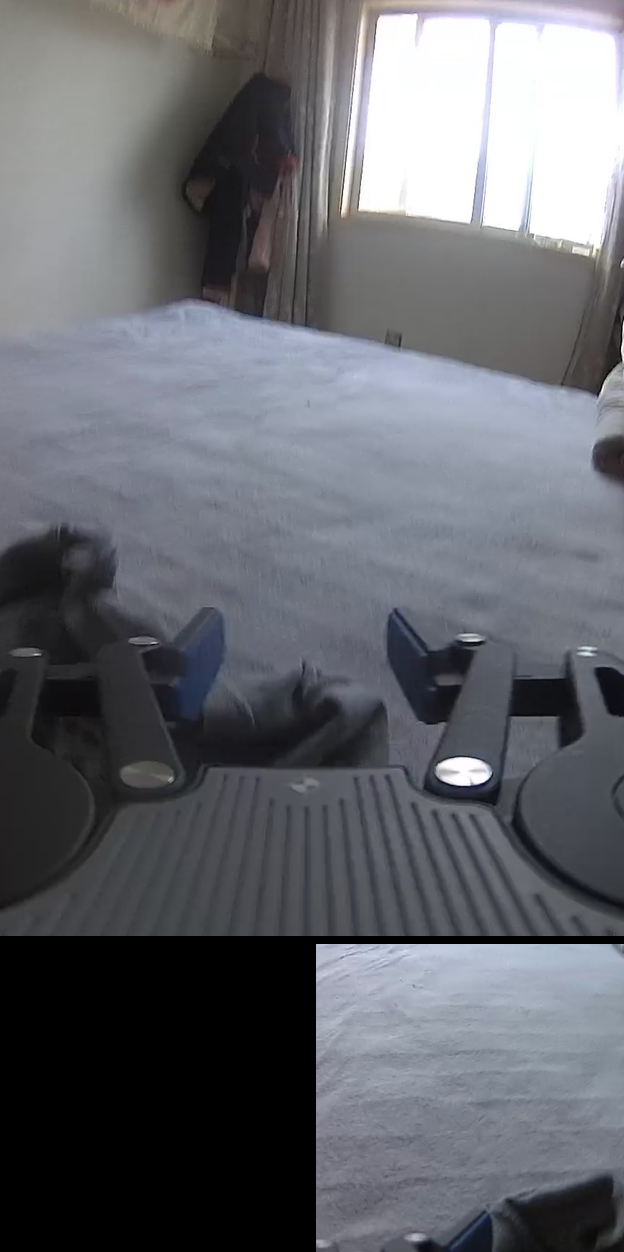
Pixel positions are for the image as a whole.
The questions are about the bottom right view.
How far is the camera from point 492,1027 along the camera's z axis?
589mm

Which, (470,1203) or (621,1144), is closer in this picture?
(470,1203)

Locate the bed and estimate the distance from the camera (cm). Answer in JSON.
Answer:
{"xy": [478, 1052], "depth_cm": 51.8}

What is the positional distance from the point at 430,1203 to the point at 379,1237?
1.83 inches

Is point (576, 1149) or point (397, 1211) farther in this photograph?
point (576, 1149)

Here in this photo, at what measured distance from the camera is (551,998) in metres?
0.705

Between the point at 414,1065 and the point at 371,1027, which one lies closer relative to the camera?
the point at 414,1065

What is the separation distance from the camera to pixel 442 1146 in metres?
0.363

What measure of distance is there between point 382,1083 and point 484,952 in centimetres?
65.2

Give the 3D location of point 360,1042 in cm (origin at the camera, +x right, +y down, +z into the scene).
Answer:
(-14.4, -7.1, 55.0)

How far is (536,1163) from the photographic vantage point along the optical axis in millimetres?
340

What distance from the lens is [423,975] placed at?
2.701 feet

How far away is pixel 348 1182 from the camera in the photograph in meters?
0.326

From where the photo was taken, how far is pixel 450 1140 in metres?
0.369

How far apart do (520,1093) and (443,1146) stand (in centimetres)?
11.3

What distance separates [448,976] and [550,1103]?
18.72 inches

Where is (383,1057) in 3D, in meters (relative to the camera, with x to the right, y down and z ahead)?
(-0.104, -0.046, 0.509)

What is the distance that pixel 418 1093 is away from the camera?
1.436ft
